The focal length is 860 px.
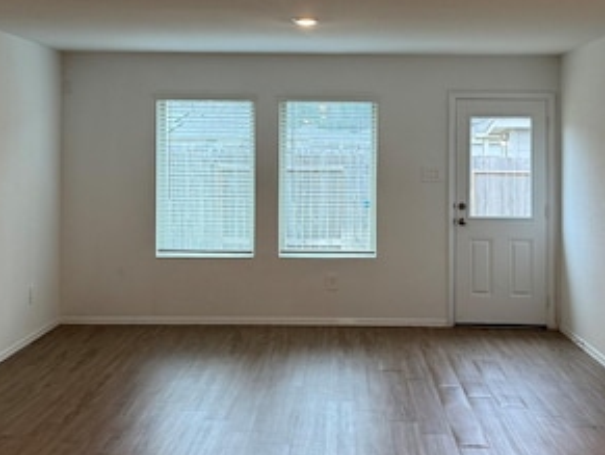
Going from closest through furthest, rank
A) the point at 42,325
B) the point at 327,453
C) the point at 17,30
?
the point at 327,453
the point at 17,30
the point at 42,325

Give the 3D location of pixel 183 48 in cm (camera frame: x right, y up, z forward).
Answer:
(-97, 147, 695)

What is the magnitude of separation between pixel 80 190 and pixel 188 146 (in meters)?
1.01

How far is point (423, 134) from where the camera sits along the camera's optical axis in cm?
741

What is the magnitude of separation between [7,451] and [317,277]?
357 centimetres

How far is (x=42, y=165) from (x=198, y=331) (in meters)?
1.87

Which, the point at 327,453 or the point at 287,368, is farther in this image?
the point at 287,368

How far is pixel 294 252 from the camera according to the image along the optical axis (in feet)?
24.7

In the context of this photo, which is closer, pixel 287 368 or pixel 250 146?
pixel 287 368

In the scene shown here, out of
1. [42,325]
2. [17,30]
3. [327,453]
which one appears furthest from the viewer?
[42,325]

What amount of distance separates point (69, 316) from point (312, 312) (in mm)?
2107

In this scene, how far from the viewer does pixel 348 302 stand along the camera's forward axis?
7551mm

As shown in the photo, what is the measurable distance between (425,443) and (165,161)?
3872mm

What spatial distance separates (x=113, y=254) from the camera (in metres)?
7.54

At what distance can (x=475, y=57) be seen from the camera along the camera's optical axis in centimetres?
730

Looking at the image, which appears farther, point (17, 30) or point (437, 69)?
point (437, 69)

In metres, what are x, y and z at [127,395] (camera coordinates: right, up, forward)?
(-1.06, -1.01, 5.39)

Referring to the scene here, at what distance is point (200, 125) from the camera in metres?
7.47

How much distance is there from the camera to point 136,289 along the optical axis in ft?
24.8

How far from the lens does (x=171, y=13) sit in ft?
16.6

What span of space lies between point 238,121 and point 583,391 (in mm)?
3619

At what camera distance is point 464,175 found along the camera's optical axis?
7425mm

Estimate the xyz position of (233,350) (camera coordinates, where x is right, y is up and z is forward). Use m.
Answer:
(-0.51, -0.91, 6.61)
